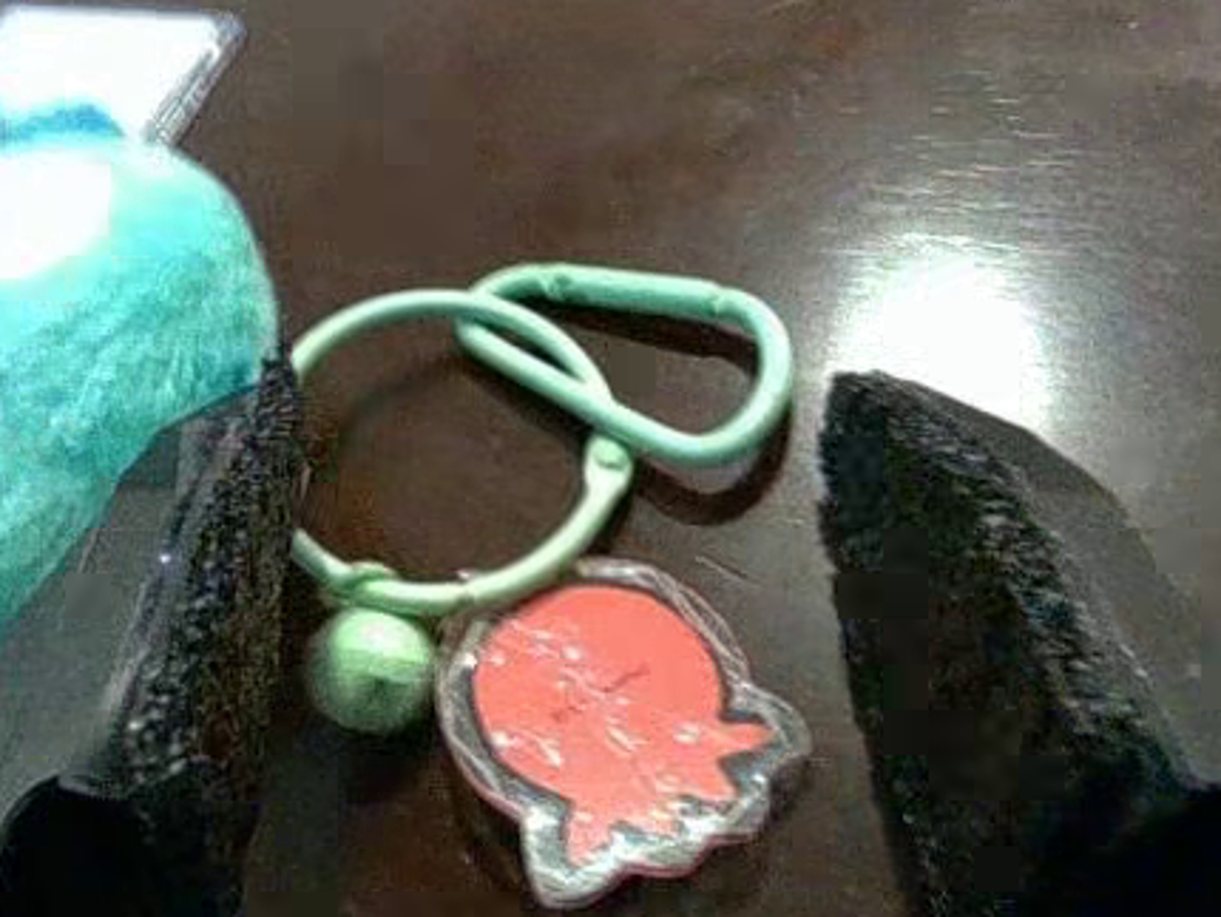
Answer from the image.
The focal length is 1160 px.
**Question:** Range to the red charm? No need to be exact. Say it as you would aloud.
**Answer:** Ten centimetres

